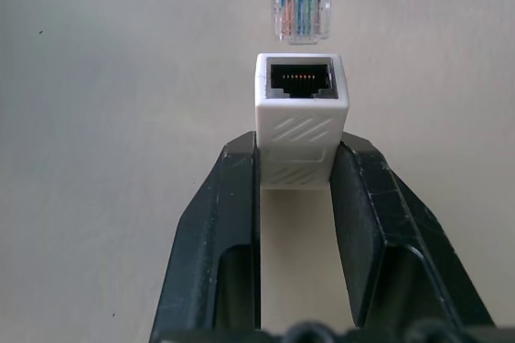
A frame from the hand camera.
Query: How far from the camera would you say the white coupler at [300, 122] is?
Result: 8.3 cm
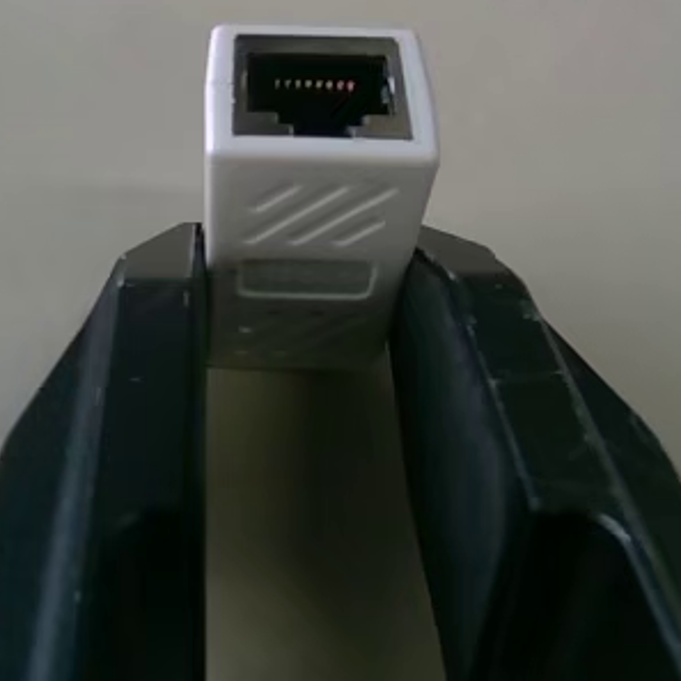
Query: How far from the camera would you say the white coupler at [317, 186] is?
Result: 8.1 cm
